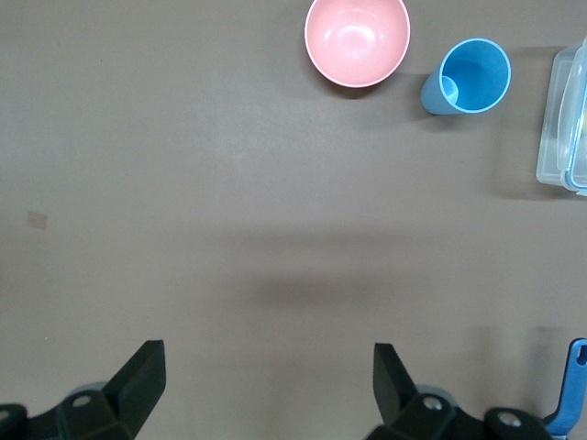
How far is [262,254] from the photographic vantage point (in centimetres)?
54.5

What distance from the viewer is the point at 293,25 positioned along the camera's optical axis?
49.9 centimetres

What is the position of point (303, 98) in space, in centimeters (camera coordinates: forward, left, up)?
(51.3, -1.1, 17.8)

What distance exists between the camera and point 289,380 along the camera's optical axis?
1.886ft

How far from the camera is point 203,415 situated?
58.5 centimetres

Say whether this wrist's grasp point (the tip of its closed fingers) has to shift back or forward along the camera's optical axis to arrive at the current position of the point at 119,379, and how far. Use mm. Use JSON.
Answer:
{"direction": "back", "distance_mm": 46}

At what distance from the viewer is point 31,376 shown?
577 mm

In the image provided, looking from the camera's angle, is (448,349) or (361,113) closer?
(361,113)

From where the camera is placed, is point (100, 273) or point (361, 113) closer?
point (361, 113)

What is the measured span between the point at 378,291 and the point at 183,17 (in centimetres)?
49.4

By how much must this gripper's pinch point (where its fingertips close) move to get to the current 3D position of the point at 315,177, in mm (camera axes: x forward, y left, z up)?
(364, -39, 125)

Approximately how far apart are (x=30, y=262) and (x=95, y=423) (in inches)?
22.84

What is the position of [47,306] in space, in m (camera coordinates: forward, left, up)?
(0.560, 0.396, -0.136)

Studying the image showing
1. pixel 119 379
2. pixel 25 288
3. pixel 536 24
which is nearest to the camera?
pixel 119 379

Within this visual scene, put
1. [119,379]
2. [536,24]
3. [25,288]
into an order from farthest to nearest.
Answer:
[25,288] > [536,24] > [119,379]

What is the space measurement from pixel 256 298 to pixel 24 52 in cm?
49.2

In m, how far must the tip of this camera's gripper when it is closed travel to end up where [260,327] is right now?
0.415

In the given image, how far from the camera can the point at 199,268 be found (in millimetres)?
548

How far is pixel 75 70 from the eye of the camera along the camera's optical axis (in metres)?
0.509

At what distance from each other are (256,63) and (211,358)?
45.9 cm

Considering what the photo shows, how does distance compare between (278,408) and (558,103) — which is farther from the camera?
(278,408)

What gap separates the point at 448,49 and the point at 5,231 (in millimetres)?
716

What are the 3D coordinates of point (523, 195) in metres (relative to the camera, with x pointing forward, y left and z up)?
(0.530, -0.342, 0.039)

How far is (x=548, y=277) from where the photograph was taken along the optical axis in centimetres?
54.7

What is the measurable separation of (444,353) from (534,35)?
1.612ft

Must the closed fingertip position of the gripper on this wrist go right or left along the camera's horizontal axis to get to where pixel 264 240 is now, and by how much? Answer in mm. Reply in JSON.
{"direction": "left", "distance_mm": 37}

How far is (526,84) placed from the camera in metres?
0.508
